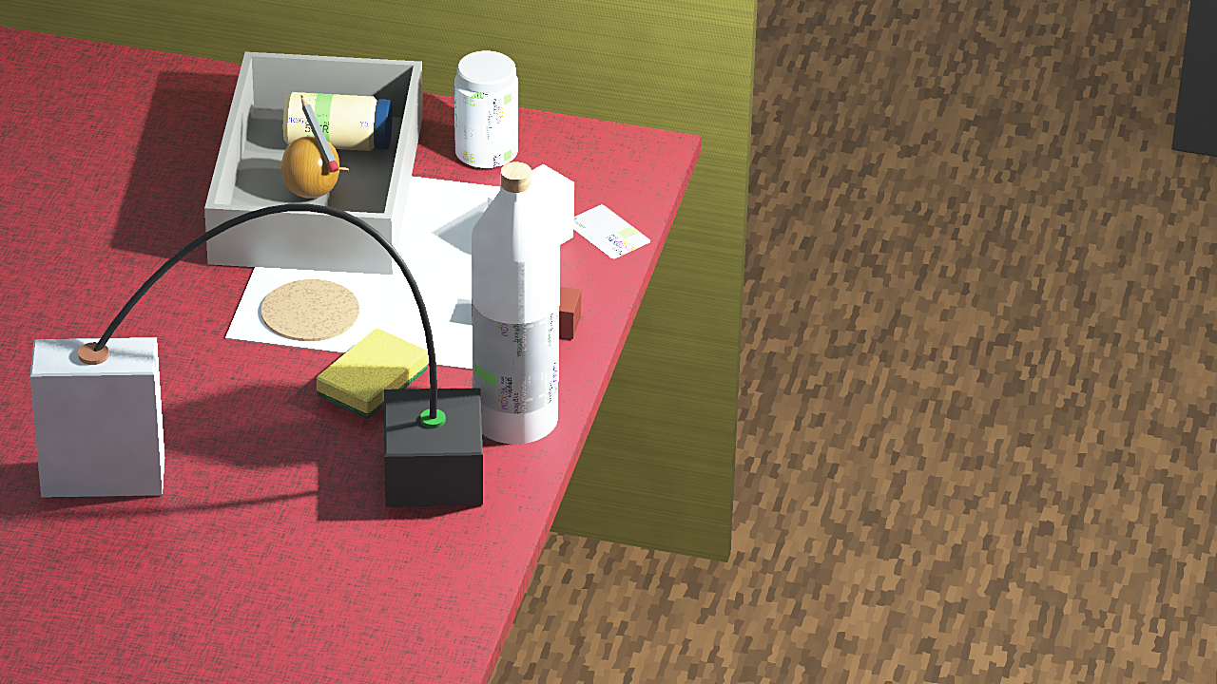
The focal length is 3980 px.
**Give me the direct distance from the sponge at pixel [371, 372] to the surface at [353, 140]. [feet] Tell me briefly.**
Around 1.3 ft, point to point.

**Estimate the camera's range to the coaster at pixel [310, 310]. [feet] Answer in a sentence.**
It's 13.8 ft away.

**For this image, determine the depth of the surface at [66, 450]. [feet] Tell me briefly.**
Estimated at 12.9 ft.

